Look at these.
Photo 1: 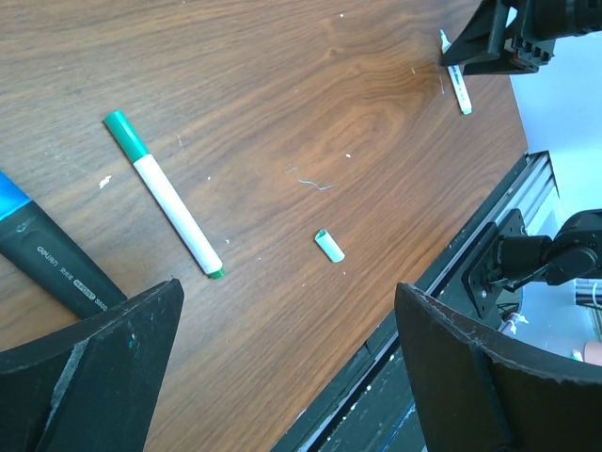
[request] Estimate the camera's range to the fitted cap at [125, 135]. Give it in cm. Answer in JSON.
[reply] {"result_cm": 21.8}
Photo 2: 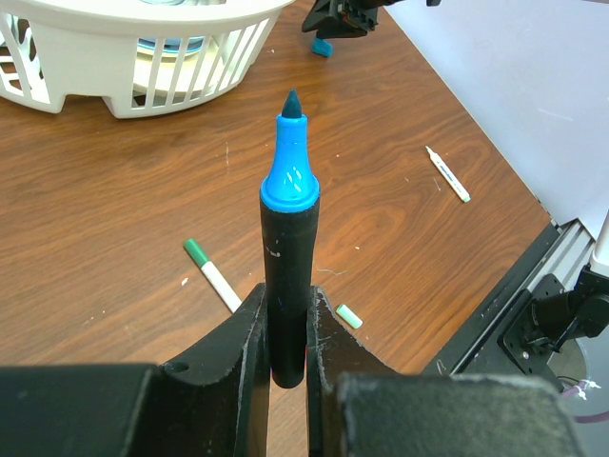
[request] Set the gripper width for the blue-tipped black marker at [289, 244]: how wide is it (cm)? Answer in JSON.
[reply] {"result_cm": 1.4}
